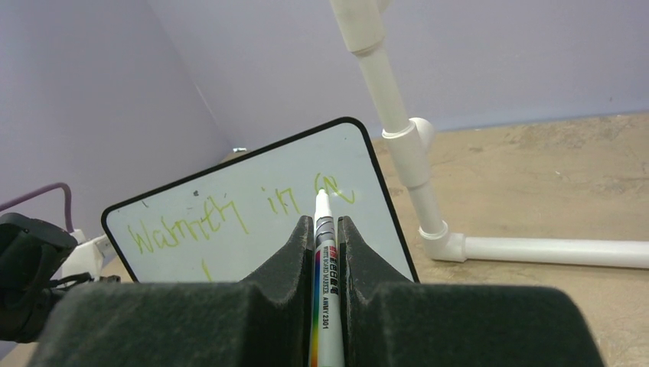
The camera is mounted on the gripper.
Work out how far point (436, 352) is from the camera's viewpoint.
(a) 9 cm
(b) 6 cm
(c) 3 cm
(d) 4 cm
(c) 3 cm
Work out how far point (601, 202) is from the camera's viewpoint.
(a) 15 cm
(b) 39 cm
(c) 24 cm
(b) 39 cm
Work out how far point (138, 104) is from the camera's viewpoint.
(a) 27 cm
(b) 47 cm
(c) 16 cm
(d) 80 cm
(d) 80 cm
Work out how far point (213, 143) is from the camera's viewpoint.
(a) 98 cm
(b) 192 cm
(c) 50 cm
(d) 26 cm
(a) 98 cm
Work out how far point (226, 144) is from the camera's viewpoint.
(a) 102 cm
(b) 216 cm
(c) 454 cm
(a) 102 cm
